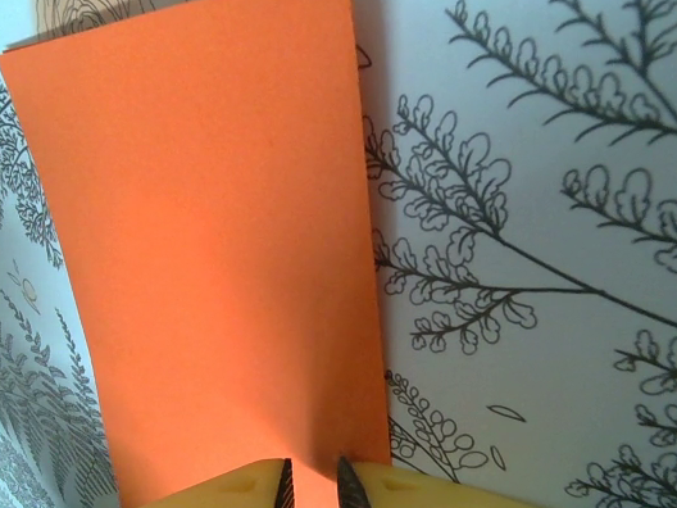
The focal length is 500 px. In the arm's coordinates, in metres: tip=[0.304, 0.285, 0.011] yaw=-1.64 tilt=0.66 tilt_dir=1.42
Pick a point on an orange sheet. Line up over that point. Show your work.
Orange sheet: pixel (192, 128)
Where the gripper would land: (328, 475)
Error right in the image ≈ -0.026 m
Error up in the image ≈ 0.061 m
Image right, in the arm's axes = (cos(yaw), sin(yaw)) = (cos(-1.64), sin(-1.64)) = (-0.069, -0.998)
Image up, in the arm's axes = (-sin(yaw), cos(yaw)) = (0.998, -0.069)
Move = error right × image right + error up × image up = -0.026 × (-0.069, -0.998) + 0.061 × (0.998, -0.069) = (0.063, 0.022) m
Target = tip + move = (0.304, 0.285) + (0.063, 0.022) = (0.367, 0.307) m
Length of the move = √(0.063² + 0.022²) = 0.067 m
Already lined up (within 0.02 m)? 0.067 ≥ 0.02, so no
